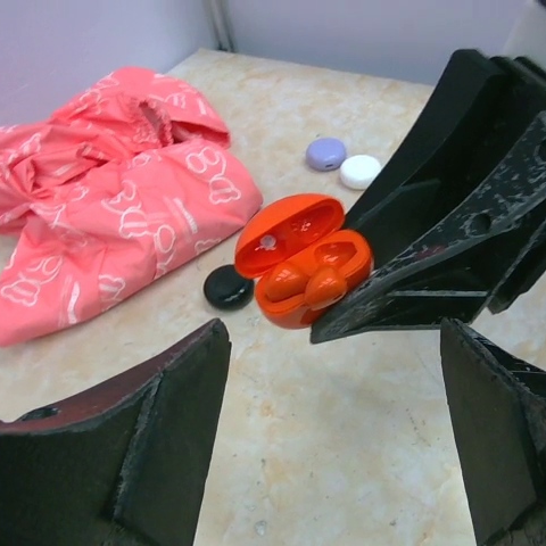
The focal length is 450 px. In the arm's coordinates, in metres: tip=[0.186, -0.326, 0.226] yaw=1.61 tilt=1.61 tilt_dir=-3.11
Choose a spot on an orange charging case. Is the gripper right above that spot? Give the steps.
Orange charging case: pixel (307, 261)
Spot straight below the gripper: (371, 505)
Gap right in the picture ~ -0.011 m
Gap up in the picture ~ 0.032 m
Picture right, in the arm's axes = (cos(yaw), sin(yaw)) = (cos(1.61), sin(1.61)) = (-0.039, 0.999)
Picture up, in the arm's axes = (-sin(yaw), cos(yaw)) = (-0.999, -0.039)
Move = gap right * picture right + gap up * picture up = -0.011 * (-0.039, 0.999) + 0.032 * (-0.999, -0.039) = (-0.032, -0.012) m
New position = tip + move = (0.186, -0.326) + (-0.032, -0.012) = (0.154, -0.338) m
Distance to move = sqrt((-0.032)**2 + (-0.012)**2) = 0.034 m
Lined up (within 0.02 m)? 0.034 >= 0.02, so no
